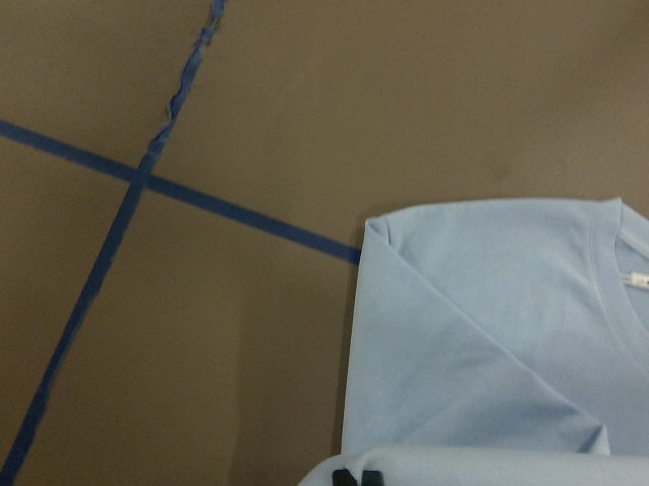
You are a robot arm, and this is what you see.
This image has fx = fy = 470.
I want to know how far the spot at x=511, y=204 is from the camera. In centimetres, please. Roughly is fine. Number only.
32
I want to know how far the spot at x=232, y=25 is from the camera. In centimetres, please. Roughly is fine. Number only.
33
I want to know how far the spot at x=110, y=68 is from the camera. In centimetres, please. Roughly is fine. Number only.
32
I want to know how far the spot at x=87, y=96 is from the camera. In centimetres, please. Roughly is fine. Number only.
31
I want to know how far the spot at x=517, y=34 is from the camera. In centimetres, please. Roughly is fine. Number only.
34
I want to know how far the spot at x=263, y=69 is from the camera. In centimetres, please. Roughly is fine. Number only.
32
